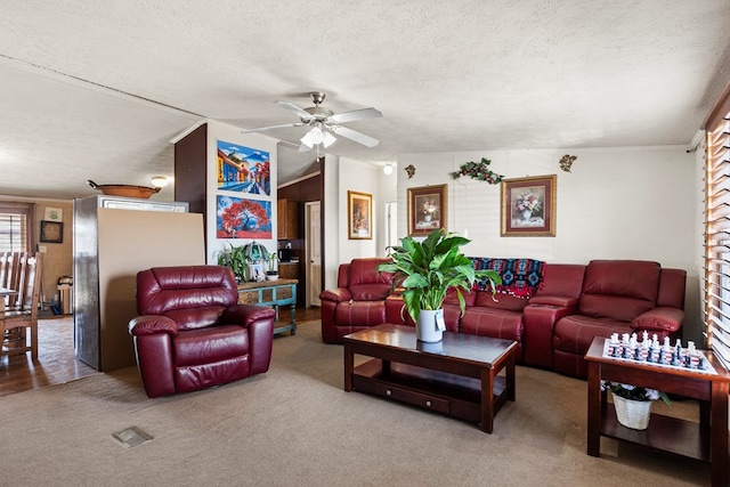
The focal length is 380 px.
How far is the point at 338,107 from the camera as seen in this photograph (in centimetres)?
358

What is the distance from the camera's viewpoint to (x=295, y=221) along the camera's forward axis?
719 centimetres

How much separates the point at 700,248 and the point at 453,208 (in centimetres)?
264

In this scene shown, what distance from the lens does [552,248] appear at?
4598 millimetres

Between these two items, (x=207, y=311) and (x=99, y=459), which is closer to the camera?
(x=99, y=459)

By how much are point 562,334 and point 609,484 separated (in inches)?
64.6

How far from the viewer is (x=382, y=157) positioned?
596cm

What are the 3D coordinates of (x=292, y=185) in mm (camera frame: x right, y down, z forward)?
(-1375, -1105, 7129)

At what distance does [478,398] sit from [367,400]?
823 mm

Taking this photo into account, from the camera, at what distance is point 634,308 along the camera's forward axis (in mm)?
3574

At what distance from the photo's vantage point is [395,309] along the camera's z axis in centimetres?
435

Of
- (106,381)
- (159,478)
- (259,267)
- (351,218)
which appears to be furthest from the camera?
(351,218)

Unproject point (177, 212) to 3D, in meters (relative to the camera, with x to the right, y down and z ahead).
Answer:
(-2.12, -0.35, 4.24)

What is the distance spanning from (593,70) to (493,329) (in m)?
2.35

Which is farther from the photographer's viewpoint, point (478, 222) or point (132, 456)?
point (478, 222)

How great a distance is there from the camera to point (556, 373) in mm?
3451

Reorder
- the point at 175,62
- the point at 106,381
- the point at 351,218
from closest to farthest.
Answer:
the point at 175,62, the point at 106,381, the point at 351,218

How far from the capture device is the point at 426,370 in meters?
3.08

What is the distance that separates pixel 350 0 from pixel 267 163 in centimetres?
334

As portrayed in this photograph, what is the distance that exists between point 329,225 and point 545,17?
4441mm

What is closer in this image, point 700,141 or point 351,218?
point 700,141

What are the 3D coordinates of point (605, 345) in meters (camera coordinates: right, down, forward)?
(1.42, 0.60, 2.23)

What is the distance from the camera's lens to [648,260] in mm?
4062
